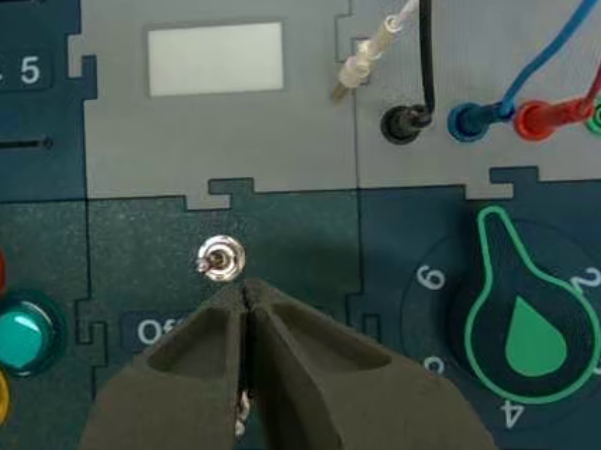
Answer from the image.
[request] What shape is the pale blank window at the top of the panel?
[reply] rectangular
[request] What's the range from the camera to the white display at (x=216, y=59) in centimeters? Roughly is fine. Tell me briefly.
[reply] The white display at (x=216, y=59) is at a depth of 22 cm.
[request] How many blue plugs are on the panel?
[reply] one
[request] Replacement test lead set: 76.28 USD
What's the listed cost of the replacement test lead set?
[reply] The replacement test lead set costs 76.28 USD.
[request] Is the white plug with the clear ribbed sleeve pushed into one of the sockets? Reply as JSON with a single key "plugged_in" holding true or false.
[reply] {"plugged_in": false}
